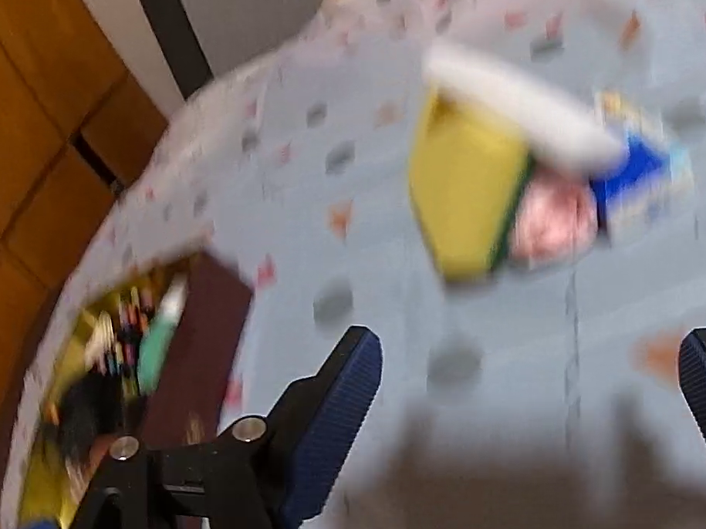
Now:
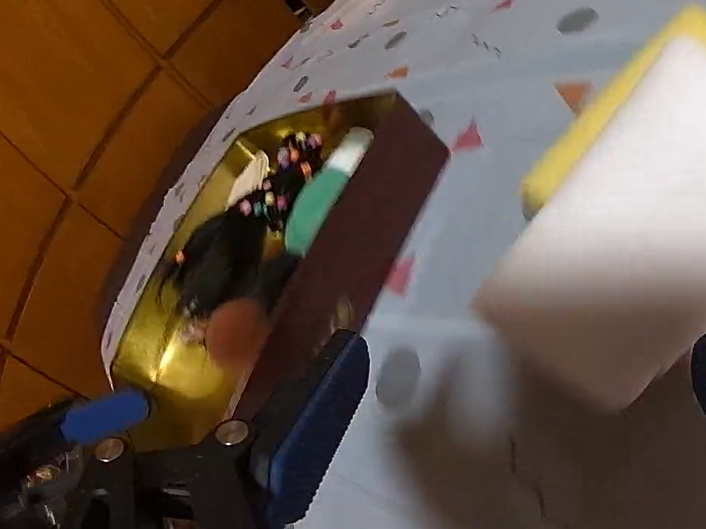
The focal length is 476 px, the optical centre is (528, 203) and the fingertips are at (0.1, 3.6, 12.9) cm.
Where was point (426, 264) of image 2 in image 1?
[252, 378]
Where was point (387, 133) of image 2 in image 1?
[203, 284]
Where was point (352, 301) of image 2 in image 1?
[200, 416]
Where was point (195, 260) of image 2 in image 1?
[68, 416]
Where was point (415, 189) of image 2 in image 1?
[232, 323]
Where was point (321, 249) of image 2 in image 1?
[165, 383]
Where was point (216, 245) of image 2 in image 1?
[82, 400]
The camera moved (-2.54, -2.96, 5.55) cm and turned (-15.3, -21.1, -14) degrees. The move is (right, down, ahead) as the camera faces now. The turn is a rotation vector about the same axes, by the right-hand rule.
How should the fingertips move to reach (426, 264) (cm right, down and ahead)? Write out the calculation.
Match in image 1: (252, 378)
Lens distortion: too large to triangulate
Estimated depth ≈ 24.5 cm
Right of the camera ≈ -5.4 cm
Down from the camera ≈ 3.2 cm
Offset = (right, down, depth) - fingertips = (-5.4, 3.2, 24.5) - (0.1, 3.6, 12.9) = (-5.5, -0.4, 11.6) cm
Is that point where the fingertips would close? no
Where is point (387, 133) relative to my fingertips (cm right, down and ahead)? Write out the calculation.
Match in image 1: (203, 284)
Lens distortion: too large to triangulate
Estimated depth ≈ 24.8 cm
Right of the camera ≈ -7.6 cm
Down from the camera ≈ -3.8 cm
Offset = (right, down, depth) - fingertips = (-7.6, -3.8, 24.8) - (0.1, 3.6, 12.9) = (-7.7, -7.4, 11.9) cm
Is that point where the fingertips would close? no
